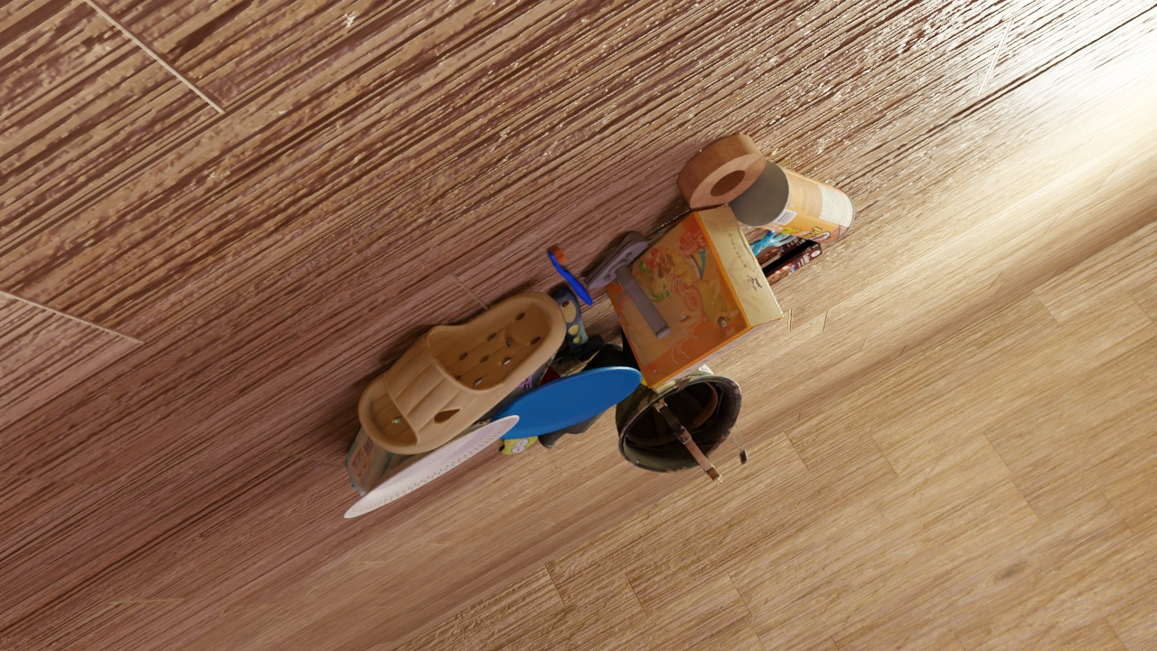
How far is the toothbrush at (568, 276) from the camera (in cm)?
96.8
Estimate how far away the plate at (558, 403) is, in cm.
114.4
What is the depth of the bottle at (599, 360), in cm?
128.4
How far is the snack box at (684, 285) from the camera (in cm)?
98.5
